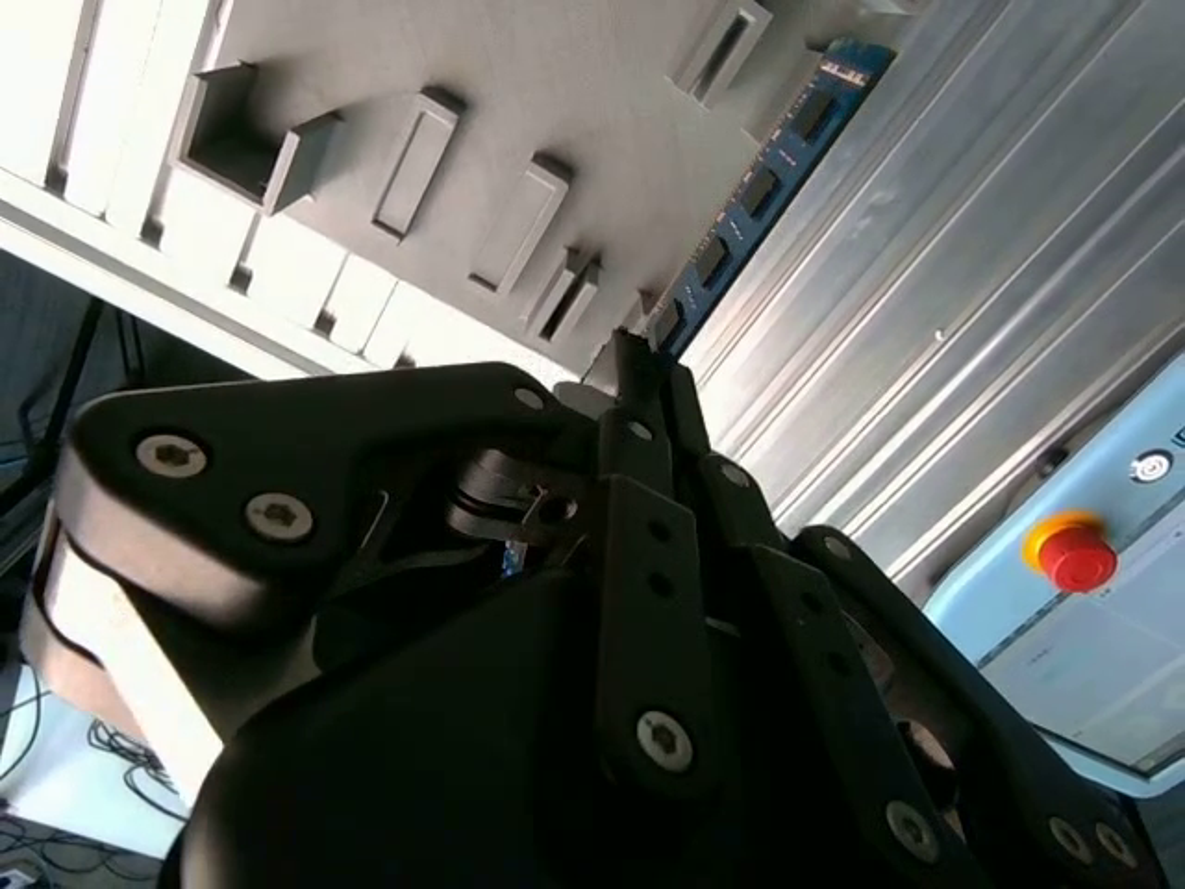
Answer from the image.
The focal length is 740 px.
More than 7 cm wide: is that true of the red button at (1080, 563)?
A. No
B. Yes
A.
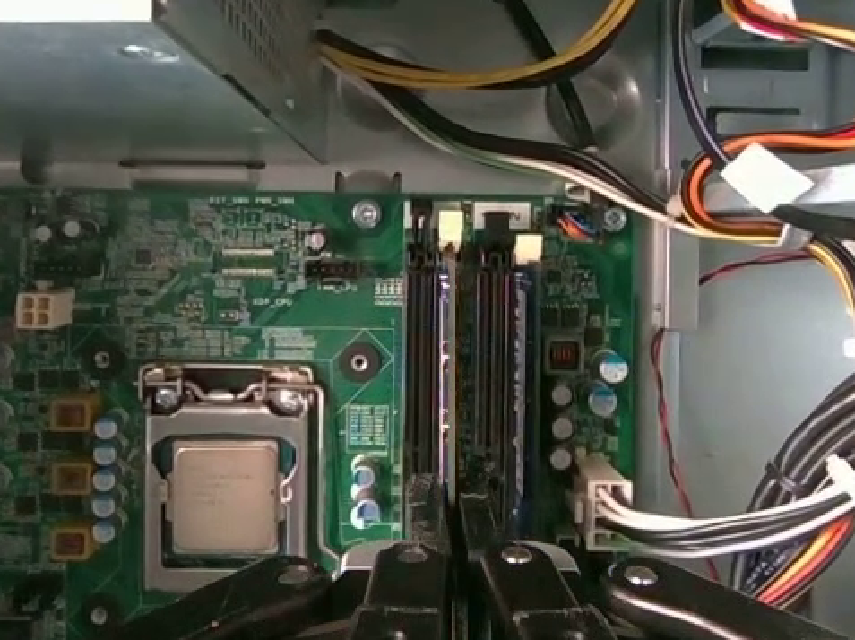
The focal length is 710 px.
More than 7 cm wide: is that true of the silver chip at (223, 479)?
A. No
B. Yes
A.
